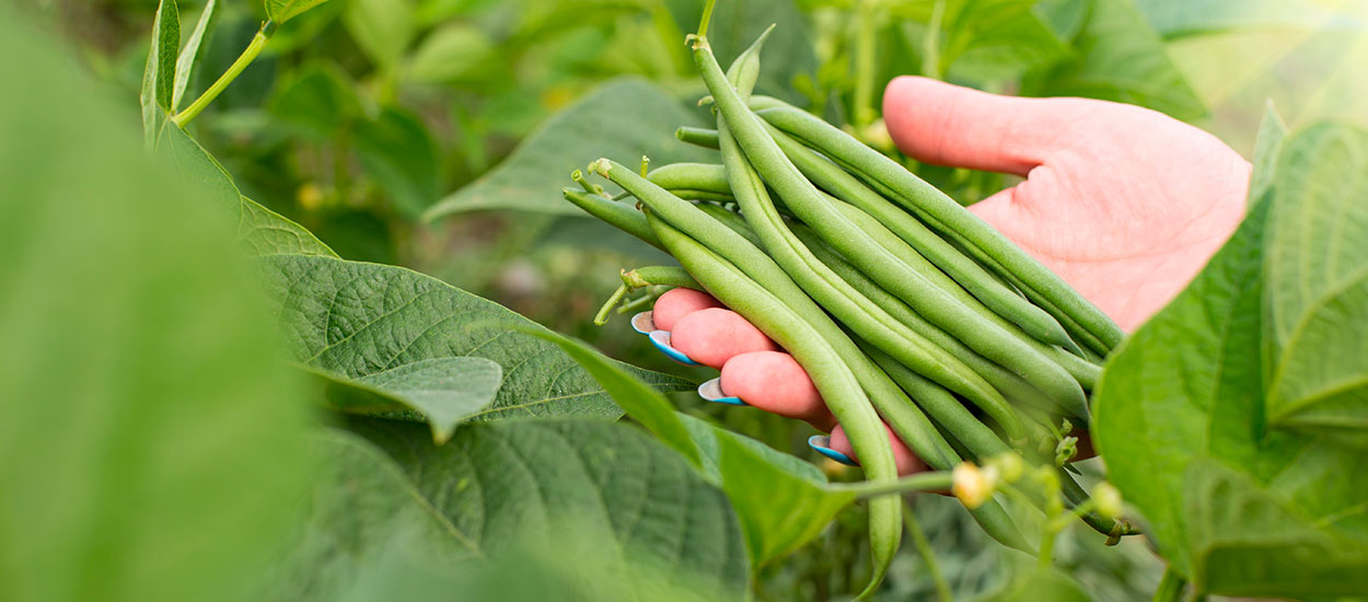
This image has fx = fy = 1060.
camera-to-bunch of green beans distance: 11.4 inches.
the green leaf @ [427, 330] to the green bean @ [871, 251] dist: 4.6 inches.
the green bean @ [871, 251] camera depth: 11.1 inches.
sensor-to-green leaf @ [427, 330] distance: 9.6 inches.
the spot at [480, 443]–the bunch of green beans @ [869, 289] distance: 4.8 inches.
